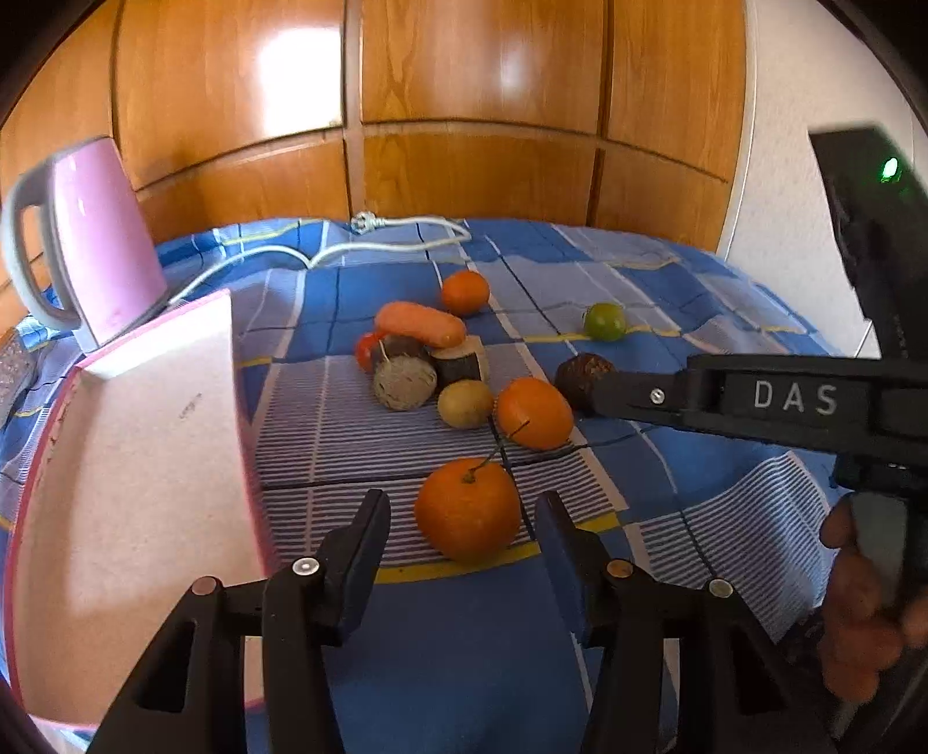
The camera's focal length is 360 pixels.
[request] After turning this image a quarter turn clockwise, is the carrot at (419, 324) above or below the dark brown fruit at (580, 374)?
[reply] above
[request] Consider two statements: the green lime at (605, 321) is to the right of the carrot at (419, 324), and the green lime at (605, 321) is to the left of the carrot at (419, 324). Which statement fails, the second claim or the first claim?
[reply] the second claim
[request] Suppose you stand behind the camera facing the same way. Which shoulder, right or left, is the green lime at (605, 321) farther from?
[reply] left
